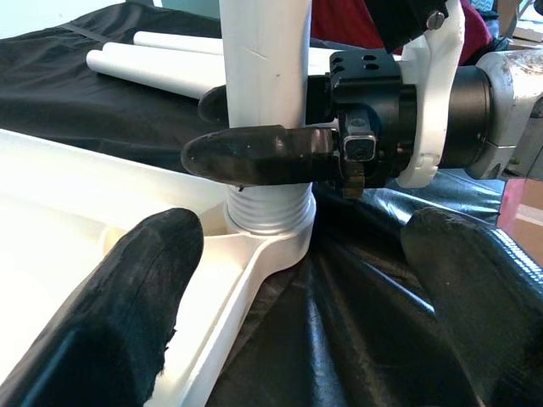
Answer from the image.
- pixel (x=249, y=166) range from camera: 14.7 cm.
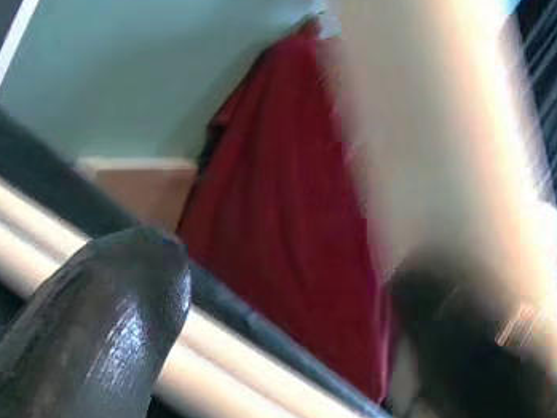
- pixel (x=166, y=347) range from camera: 9.2 cm.
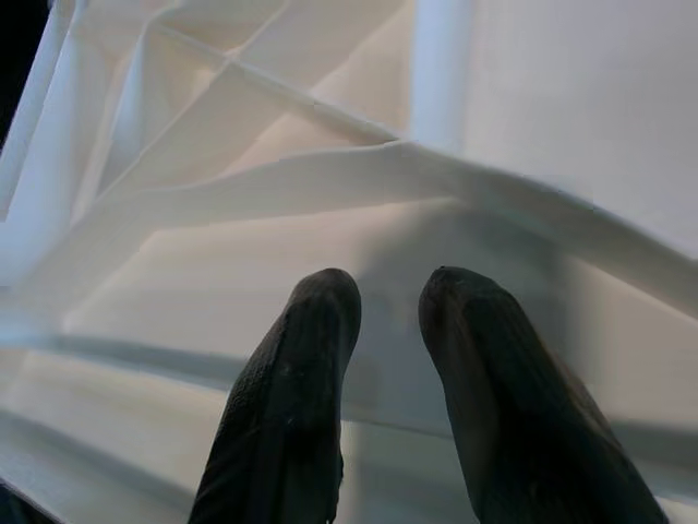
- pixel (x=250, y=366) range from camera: 7.0 cm.
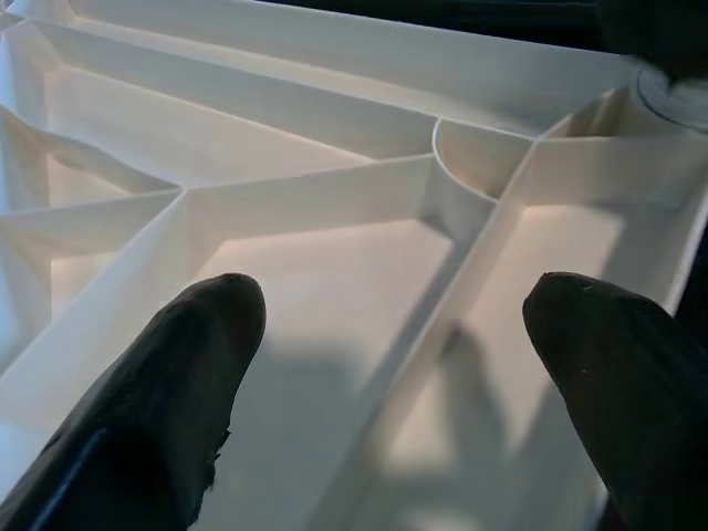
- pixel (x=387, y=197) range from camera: 17.1 cm.
